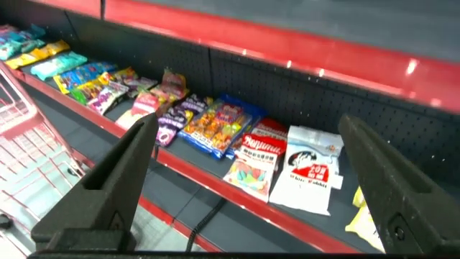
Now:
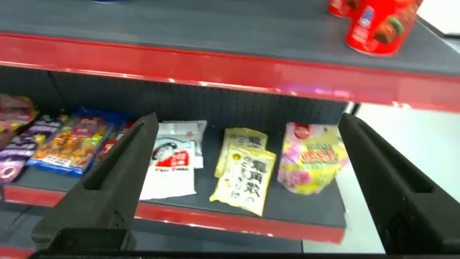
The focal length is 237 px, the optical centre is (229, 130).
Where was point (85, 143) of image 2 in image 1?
[226, 129]
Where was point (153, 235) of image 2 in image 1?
[250, 231]
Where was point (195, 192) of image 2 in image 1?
[328, 214]
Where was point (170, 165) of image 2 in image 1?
[307, 175]
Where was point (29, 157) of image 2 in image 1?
[179, 129]
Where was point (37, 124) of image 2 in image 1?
[187, 101]
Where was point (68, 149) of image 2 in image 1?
[211, 130]
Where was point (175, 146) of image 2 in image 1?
[315, 157]
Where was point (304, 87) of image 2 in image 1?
out of view
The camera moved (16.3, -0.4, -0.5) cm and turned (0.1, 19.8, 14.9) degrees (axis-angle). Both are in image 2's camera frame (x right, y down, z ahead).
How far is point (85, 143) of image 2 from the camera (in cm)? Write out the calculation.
In image 1: (226, 129)
Lens distortion: small
Without the rotation = (226, 129) rotated by (-0.1, -19.8, -14.9) degrees = (141, 141)
Parallax in x = 141 − 85 = 56 px
Pixels from centre = 141 − 229 = -88 px
Depth = (focal length × move right − pixels from centre × move ahead) / parallax = (237 × 16.3 − (-88) × (-0.5)) / 56 = (3863.1 − 44) / 56 = 3819.1 / 56 = 68.2 cm
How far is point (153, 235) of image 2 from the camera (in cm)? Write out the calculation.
In image 1: (250, 231)
Lens distortion: small
Without the rotation = (250, 231) rotated by (-0.1, -19.8, -14.9) degrees = (194, 234)
Parallax in x = 194 − 153 = 41 px
Pixels from centre = 194 − 229 = -35 px
Depth = (focal length × move right − pixels from centre × move ahead) / parallax = (237 × 16.3 − (-35) × (-0.5)) / 41 = (3863.1 − 17.5) / 41 = 3845.6 / 41 = 93.8 cm
